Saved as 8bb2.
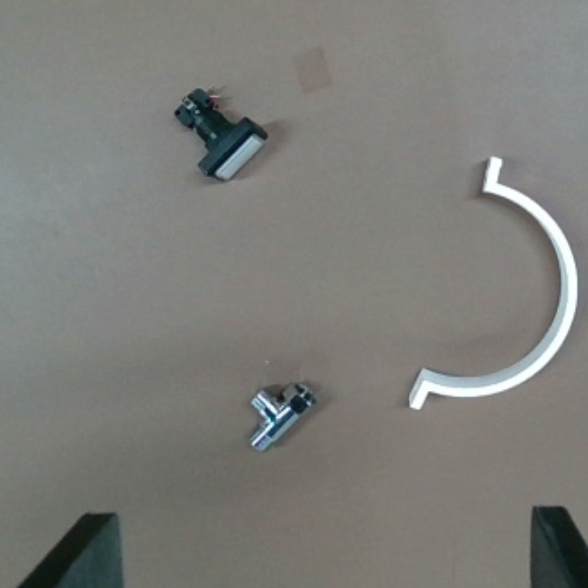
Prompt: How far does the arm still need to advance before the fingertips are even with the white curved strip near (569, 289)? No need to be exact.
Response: 14 inches

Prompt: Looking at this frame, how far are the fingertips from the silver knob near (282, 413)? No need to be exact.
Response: 15 inches

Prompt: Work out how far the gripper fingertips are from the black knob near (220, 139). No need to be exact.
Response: 15 inches

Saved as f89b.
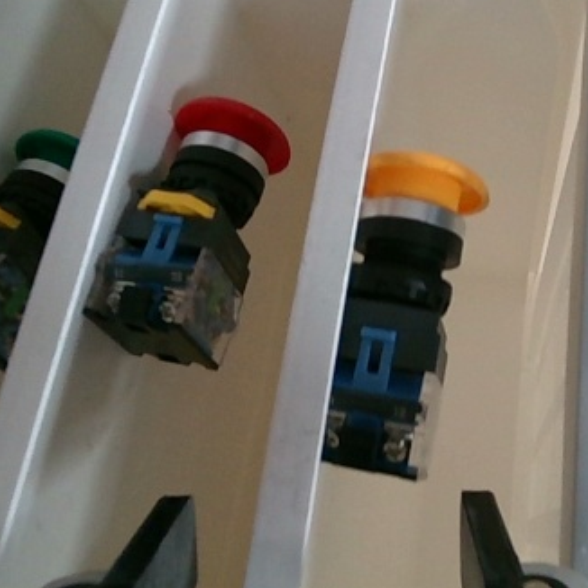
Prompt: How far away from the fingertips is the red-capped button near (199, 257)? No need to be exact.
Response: 3 inches

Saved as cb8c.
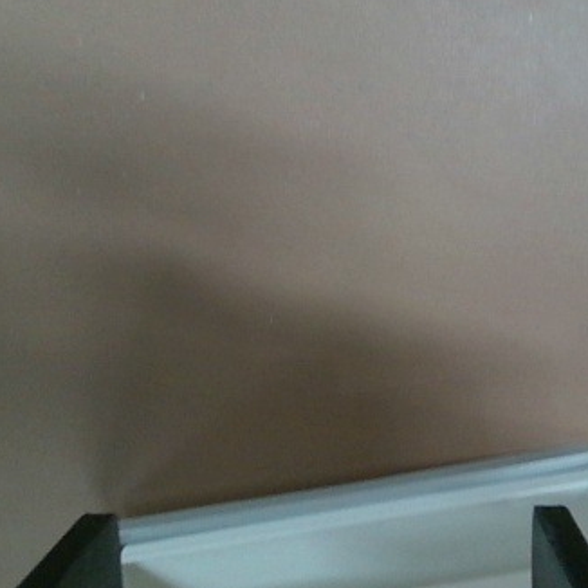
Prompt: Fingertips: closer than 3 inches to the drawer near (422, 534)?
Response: no

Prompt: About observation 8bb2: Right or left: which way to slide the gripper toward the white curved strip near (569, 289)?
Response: right

